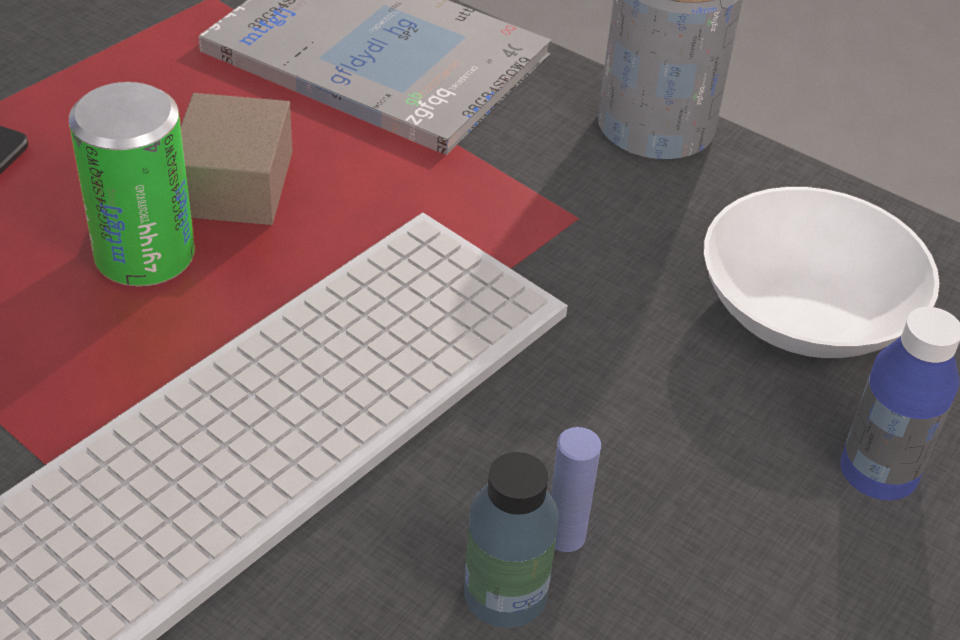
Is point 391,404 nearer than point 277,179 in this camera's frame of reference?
Yes

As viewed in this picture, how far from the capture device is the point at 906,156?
2.436 m

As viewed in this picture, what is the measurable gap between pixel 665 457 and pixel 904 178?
1.656m

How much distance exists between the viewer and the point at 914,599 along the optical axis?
0.814 metres

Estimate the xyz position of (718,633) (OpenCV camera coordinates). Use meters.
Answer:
(0.130, 0.171, 0.792)

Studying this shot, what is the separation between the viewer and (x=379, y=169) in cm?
105.7

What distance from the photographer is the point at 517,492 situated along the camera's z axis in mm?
723

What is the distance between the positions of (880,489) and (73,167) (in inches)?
23.44

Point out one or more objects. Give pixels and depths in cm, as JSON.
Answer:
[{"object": "cylinder", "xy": [574, 485], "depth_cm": 78.1}, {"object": "book", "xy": [384, 59], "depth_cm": 113.0}]

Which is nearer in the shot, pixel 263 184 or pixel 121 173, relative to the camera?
pixel 121 173

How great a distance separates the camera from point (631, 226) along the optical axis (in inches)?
40.44

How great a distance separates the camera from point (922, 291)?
945 millimetres

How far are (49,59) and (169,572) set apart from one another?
1.695 feet

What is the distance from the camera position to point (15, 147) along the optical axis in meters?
1.040

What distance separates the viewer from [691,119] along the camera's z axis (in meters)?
1.052

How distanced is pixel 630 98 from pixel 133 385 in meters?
0.408

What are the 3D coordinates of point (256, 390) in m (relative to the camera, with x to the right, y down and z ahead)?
(-0.135, 0.043, 0.879)

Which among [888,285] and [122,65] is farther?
[122,65]
